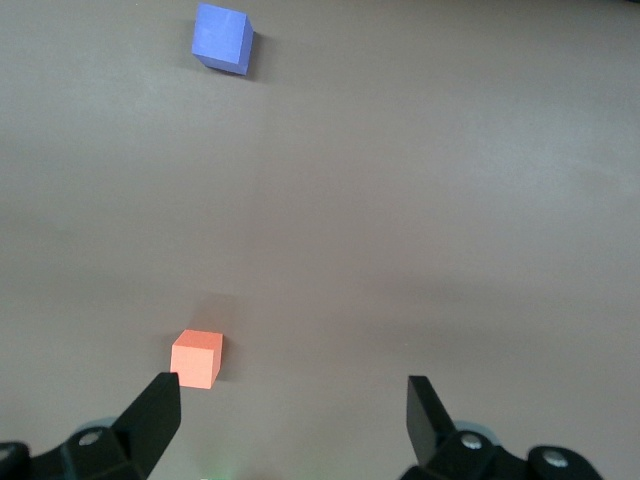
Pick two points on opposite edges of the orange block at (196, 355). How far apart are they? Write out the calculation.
Actual size: about 8.0 cm
Opposite edges: (193, 386), (199, 331)
Size in pixels = sqrt((199 - 193)^2 + (386 - 331)^2) = 55 px
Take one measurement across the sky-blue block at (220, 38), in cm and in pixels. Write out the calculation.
Actual size: about 7.3 cm
Opposite edges: (194, 33), (251, 44)
Size in pixels = sqrt((251 - 194)^2 + (44 - 33)^2) = 58 px
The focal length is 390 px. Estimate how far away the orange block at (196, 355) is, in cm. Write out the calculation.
Depth = focal length * actual size / size in pixels = 390 * 8.0 / 55 = 56.7 cm
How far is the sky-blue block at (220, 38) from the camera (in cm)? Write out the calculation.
Depth = focal length * actual size / size in pixels = 390 * 7.3 / 58 = 49.1 cm
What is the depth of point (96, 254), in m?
0.58
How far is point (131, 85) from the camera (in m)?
0.54
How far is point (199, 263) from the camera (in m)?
0.59
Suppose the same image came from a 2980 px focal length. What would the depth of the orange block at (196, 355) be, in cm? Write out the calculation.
Depth = focal length * actual size / size in pixels = 2980 * 8.0 / 55 = 433.5 cm
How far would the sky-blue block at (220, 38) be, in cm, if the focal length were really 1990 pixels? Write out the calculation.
Depth = focal length * actual size / size in pixels = 1990 * 7.3 / 58 = 250.5 cm
